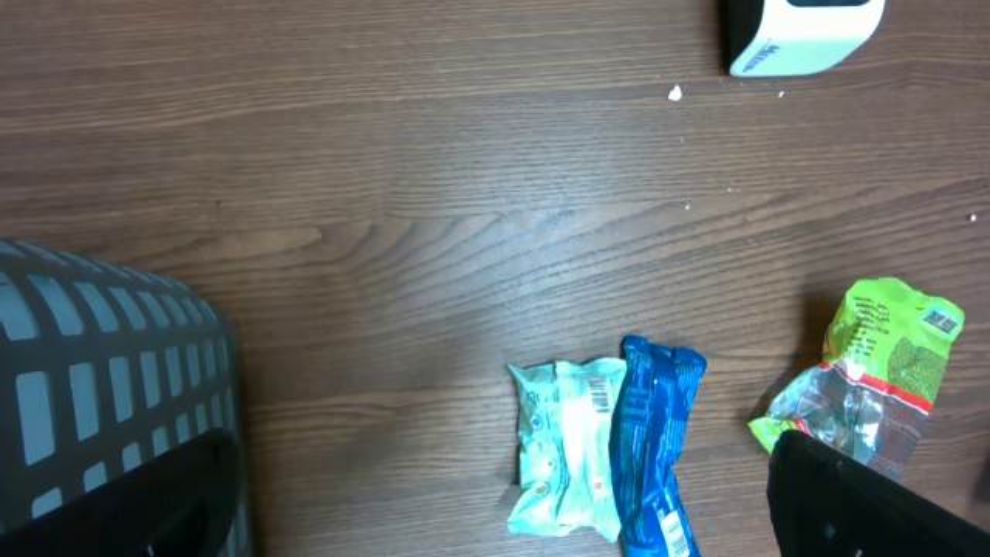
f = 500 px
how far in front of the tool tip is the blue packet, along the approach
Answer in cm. Roughly 21.8 cm.
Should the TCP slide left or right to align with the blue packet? Right.
